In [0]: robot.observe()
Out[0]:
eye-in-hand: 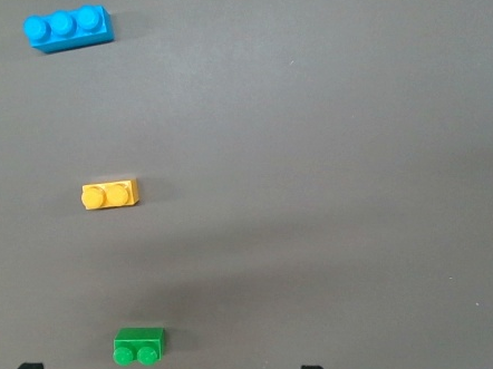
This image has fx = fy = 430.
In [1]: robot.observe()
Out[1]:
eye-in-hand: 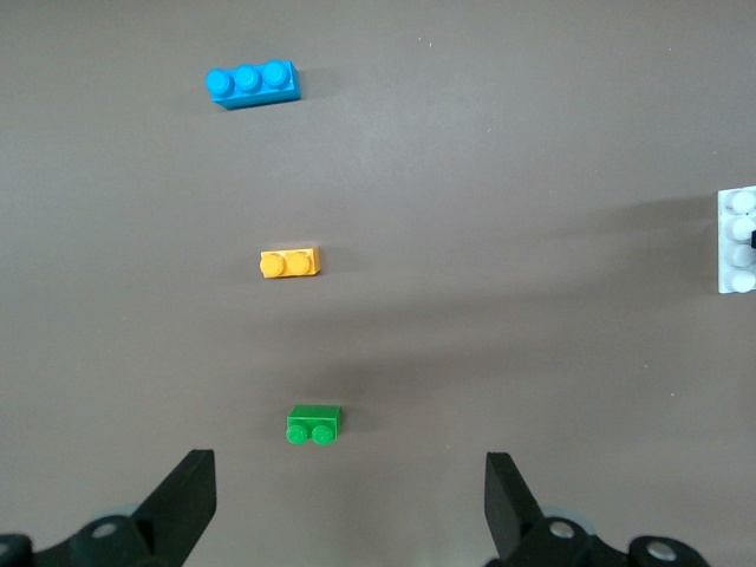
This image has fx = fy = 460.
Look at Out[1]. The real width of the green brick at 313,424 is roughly 6.6 cm.
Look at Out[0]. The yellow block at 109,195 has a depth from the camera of 53.7 cm.
